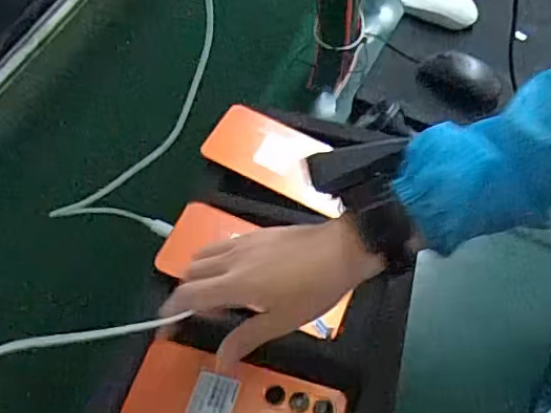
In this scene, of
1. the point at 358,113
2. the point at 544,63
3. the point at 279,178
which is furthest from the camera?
the point at 544,63

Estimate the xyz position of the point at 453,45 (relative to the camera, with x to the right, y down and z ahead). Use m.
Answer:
(0.257, -0.231, 0.853)

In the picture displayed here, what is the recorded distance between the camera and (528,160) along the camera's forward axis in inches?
15.26

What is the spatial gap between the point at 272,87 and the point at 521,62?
1.216 feet

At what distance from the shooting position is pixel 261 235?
0.445m

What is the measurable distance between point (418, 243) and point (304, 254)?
80 millimetres

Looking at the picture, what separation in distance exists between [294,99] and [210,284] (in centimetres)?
57.3

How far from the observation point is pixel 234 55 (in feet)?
2.838

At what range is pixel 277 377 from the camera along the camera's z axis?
48.8 cm

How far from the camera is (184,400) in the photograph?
564mm

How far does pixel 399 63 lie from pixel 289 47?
6.35 inches

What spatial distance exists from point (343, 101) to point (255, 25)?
160mm

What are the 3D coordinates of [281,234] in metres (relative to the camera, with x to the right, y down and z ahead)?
(0.005, 0.020, 0.436)

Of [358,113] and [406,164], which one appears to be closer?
[406,164]

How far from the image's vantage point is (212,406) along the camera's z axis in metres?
0.477

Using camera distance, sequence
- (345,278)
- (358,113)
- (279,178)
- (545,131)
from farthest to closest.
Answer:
(358,113)
(279,178)
(345,278)
(545,131)

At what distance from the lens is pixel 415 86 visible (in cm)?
77.9

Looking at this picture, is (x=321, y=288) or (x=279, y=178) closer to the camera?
(x=321, y=288)

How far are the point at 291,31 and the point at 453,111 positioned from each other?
0.252m

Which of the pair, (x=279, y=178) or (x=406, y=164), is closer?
(x=406, y=164)

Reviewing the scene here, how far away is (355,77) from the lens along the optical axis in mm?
827

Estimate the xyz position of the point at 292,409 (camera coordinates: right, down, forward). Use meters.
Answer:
(0.014, 0.161, 0.472)

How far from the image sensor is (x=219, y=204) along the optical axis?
1.873 feet
